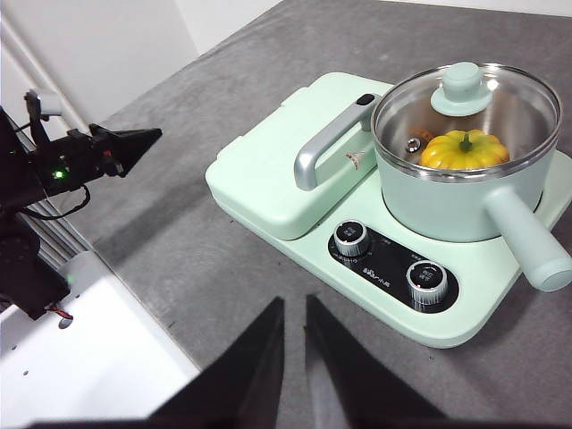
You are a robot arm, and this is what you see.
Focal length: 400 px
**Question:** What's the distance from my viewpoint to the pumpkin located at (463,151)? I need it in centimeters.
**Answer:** About 37.7 cm

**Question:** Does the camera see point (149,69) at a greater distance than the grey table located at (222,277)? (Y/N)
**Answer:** Y

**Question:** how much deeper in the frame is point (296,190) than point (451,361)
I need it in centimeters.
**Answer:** About 7.0 cm

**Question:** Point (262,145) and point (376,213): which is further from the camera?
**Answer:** Point (262,145)

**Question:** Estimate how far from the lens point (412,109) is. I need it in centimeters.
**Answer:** About 40.0 cm

